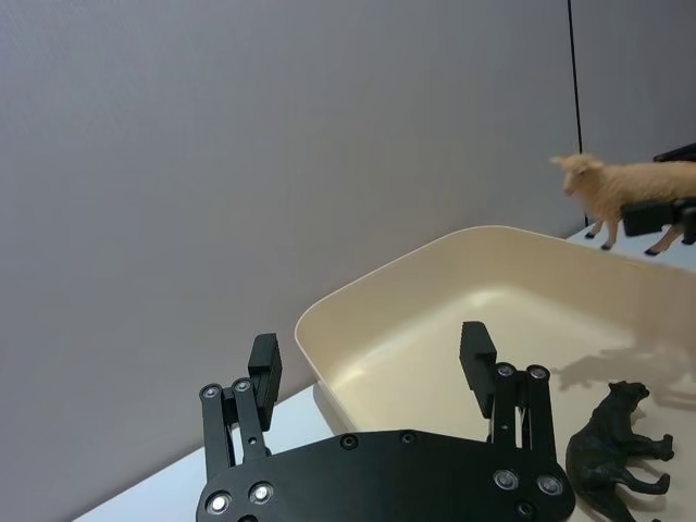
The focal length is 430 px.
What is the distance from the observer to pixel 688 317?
0.306 metres

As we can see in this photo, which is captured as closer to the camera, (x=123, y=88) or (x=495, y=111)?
(x=123, y=88)

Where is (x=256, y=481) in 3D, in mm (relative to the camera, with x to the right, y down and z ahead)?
(-23, 54, 106)

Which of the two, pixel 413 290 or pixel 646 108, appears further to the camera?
pixel 646 108

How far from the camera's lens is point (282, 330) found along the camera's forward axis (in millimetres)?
392

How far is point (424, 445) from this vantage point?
11.2cm

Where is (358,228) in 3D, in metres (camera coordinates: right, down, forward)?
(0.011, -0.032, 0.401)

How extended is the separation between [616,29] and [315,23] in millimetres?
395

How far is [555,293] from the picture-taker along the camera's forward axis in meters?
0.403

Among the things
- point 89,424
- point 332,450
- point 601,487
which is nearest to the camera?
point 332,450

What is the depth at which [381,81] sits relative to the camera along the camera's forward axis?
370 mm

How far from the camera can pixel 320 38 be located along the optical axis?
335mm

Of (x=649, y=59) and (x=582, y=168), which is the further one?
(x=649, y=59)

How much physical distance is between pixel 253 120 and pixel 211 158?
0.044 metres

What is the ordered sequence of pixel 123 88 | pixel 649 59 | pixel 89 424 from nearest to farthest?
pixel 123 88 < pixel 89 424 < pixel 649 59

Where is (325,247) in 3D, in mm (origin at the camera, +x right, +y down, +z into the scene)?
(-19, -14, 390)

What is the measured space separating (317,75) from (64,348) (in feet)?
0.922

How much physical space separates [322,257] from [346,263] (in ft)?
0.088

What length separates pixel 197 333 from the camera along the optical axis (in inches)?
13.92

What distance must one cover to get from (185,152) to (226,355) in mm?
172

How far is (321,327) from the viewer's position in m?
0.385

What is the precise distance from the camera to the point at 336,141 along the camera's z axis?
0.366m

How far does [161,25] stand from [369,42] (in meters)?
0.162
